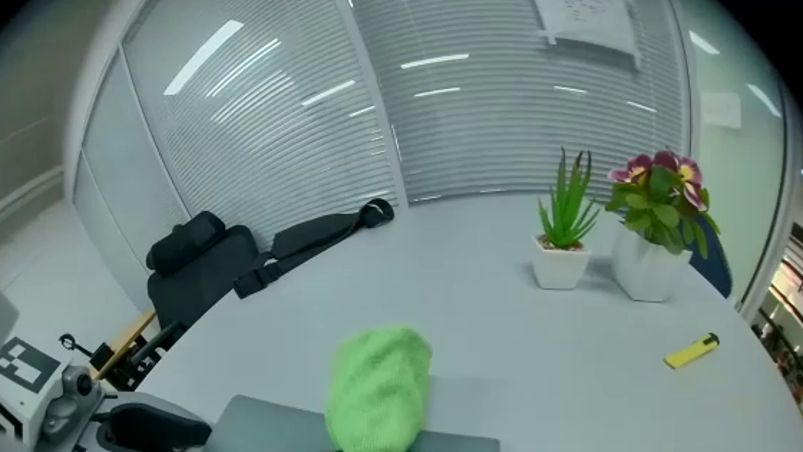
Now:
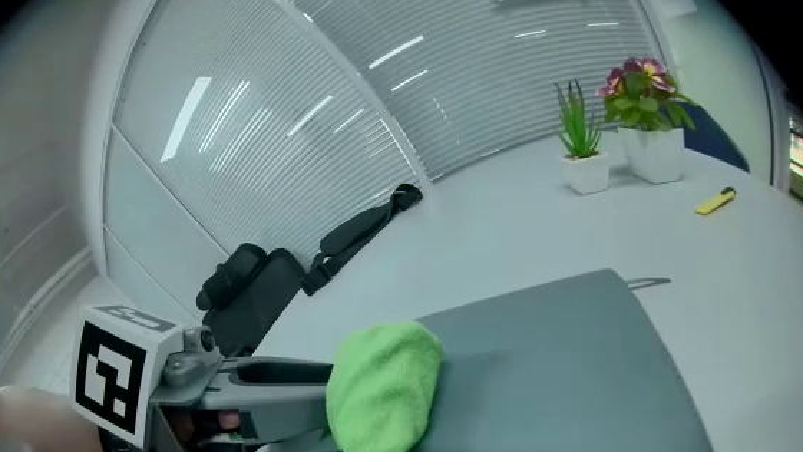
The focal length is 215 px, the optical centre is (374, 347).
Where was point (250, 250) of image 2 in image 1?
[209, 220]
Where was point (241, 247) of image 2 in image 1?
[202, 214]
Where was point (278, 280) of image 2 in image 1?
[232, 259]
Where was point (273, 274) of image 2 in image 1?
[227, 251]
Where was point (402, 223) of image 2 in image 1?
[361, 241]
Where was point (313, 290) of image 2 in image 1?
[245, 294]
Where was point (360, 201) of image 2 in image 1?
[334, 201]
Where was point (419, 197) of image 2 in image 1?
[389, 217]
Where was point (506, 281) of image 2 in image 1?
hidden
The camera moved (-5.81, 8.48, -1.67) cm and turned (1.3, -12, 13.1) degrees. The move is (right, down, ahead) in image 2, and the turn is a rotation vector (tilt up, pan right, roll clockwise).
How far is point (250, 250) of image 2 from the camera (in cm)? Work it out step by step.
Same point in image 1: (209, 220)
Lens distortion: too large to triangulate
Depth by eye: about 89.1 cm
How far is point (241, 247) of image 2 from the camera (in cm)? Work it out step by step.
Same point in image 1: (202, 214)
Lens distortion: too large to triangulate
Depth by eye: about 89.4 cm
